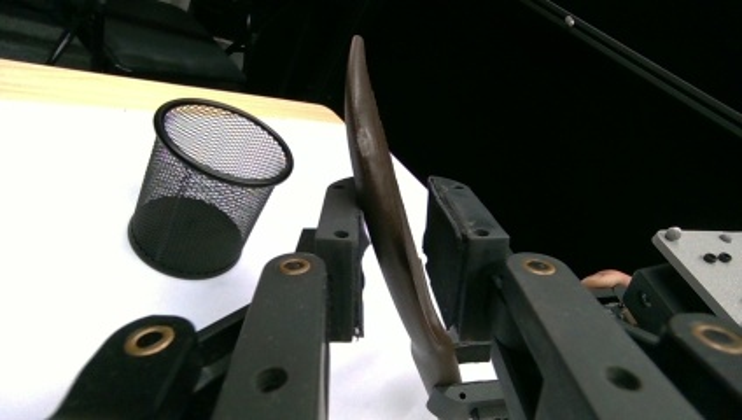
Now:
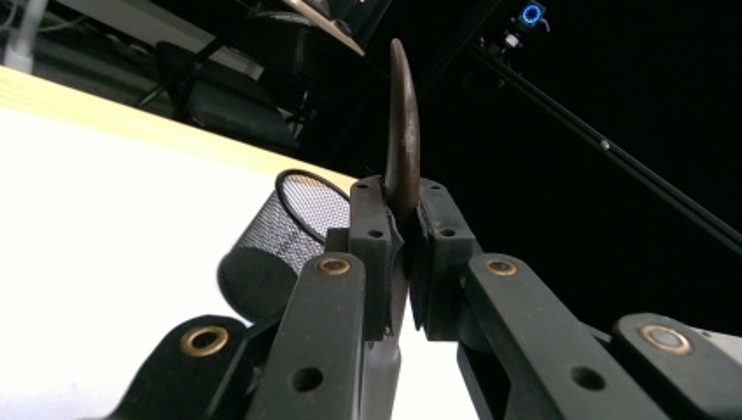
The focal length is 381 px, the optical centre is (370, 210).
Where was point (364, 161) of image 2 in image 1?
[323, 84]
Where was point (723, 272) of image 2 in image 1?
[692, 138]
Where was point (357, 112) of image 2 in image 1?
[305, 29]
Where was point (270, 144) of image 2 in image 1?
[213, 81]
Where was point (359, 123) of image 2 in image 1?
[309, 41]
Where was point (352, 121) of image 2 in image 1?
[301, 40]
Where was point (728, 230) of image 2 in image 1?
[698, 93]
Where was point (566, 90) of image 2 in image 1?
out of view
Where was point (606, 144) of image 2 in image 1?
[571, 20]
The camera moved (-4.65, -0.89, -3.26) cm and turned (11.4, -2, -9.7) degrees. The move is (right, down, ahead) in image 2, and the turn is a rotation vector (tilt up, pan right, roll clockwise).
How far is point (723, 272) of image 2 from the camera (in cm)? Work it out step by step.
In image 1: (692, 138)
Lens distortion: small
Without the rotation = (692, 138) rotated by (-11.4, 2, 9.7) degrees = (716, 271)
Parallax in x = 716 - 723 = -7 px, too small to triangulate
Depth by eye: about 88.4 cm
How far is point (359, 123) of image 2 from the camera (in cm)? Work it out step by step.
In image 1: (309, 41)
Lens distortion: small
Without the rotation = (309, 41) rotated by (-11.4, 2, 9.7) degrees = (347, 119)
Parallax in x = 347 - 359 = -12 px
Pixels from centre = 347 - 370 = -23 px
Depth = (focal length * move right - pixels from centre * move ahead) / parallax = (381 * (-4.65) - (-23) * (-3.26)) / (-12) = (-1771.65 - 74.98) / (-12) = -1846.63 / (-12) = 153.9 cm
